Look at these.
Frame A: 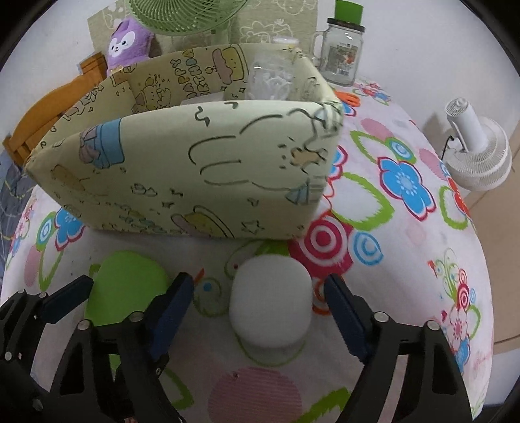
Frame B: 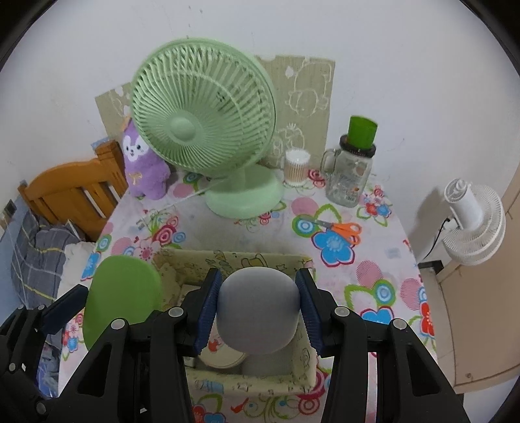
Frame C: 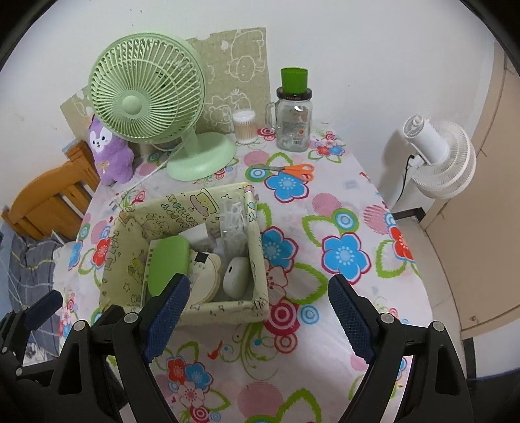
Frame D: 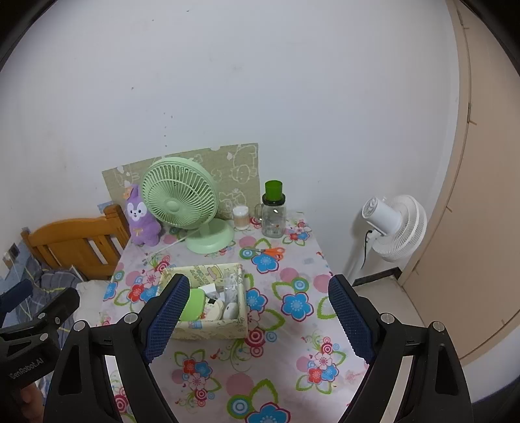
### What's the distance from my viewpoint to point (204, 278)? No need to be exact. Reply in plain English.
The camera is 48 cm from point (204, 278).

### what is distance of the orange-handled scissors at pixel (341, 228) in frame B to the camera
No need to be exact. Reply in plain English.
Roughly 37 cm from the viewpoint.

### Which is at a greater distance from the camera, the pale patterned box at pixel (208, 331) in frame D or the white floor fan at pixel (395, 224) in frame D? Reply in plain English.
The more distant is the white floor fan.

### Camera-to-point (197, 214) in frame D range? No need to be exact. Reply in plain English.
Maybe 50 cm.

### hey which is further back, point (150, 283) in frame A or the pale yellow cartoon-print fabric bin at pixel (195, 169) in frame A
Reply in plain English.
The more distant is point (150, 283) in frame A.

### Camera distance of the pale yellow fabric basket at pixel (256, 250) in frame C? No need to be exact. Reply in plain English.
Approximately 20 cm.

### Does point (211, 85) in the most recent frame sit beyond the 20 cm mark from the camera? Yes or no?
yes

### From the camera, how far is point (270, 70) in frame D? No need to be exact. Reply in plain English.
About 48 cm from the camera.

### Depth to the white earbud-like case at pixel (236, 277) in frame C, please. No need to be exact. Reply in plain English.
About 23 cm from the camera.

